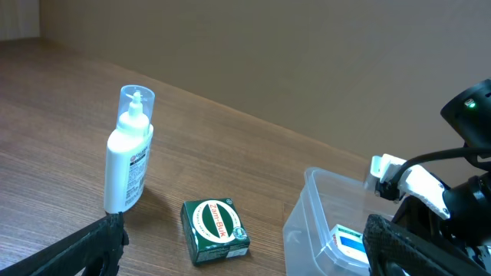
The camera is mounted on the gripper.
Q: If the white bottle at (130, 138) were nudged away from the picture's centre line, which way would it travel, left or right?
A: Left.
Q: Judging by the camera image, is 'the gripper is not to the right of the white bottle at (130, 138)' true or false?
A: False.
